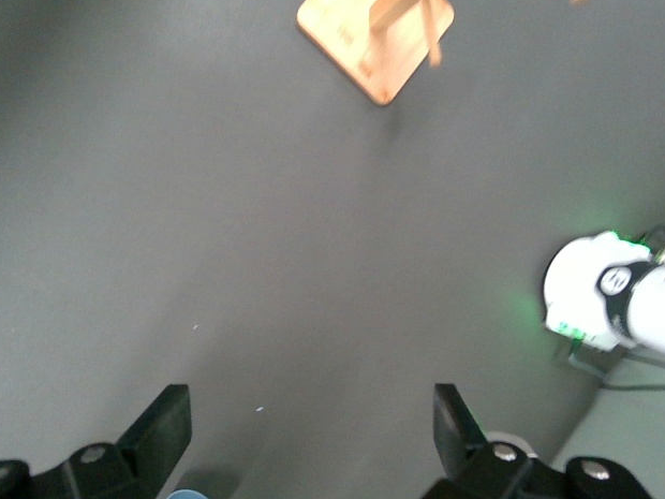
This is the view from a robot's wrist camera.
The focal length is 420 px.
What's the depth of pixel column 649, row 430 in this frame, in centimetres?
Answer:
65 cm
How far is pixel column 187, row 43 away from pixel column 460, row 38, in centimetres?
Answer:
37 cm
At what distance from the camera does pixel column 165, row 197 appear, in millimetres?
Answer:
516 mm
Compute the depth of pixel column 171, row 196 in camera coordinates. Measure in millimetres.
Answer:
517 mm
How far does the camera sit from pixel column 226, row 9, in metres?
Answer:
0.50 m
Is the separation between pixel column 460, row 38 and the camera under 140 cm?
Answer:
yes
